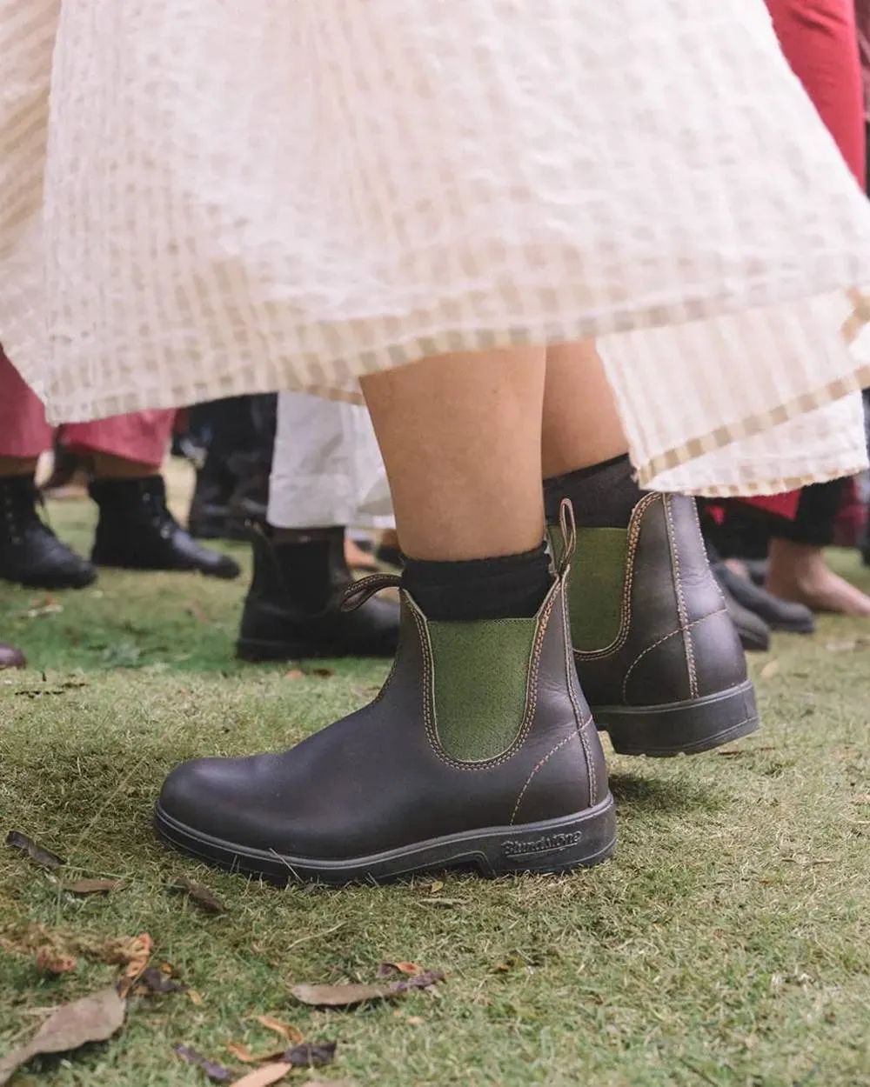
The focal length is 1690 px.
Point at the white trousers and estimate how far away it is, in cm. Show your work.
Location: (326, 466)
Edge pixels: (296, 392), (351, 525)
Span in the image = sqrt((351 - 296)^2 + (525 - 392)^2) = 144 px
Physical span: about 15.3 cm
Distance = focal length * physical span / span in the image = 1690 * 15.3 / 144 = 179.6 cm
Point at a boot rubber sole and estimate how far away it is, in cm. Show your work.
Location: (422, 856)
Edge pixels: (157, 836), (614, 846)
Span in the image = sqrt((614 - 157)^2 + (846 - 836)^2) = 457 px
Physical span: about 27.7 cm
Distance = focal length * physical span / span in the image = 1690 * 27.7 / 457 = 102.4 cm
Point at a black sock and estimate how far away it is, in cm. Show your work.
Location: (479, 586)
Edge pixels: (407, 590), (552, 582)
Span in the image = sqrt((552 - 407)^2 + (590 - 582)^2) = 145 px
Physical span: about 8.9 cm
Distance = focal length * physical span / span in the image = 1690 * 8.9 / 145 = 103.7 cm
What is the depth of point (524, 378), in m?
1.005
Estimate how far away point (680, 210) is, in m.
0.846
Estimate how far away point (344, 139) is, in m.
0.876
